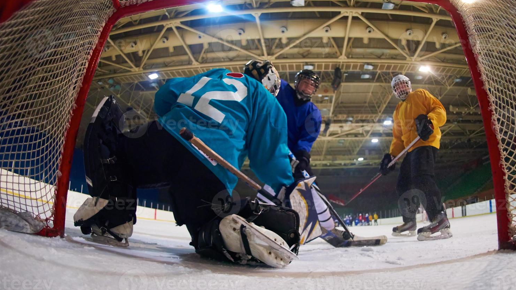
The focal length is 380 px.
lens-to-goalie stick near (226,164) distance (metres)	1.97
the goalie mask near (264,74) measured length (metres)	0.29
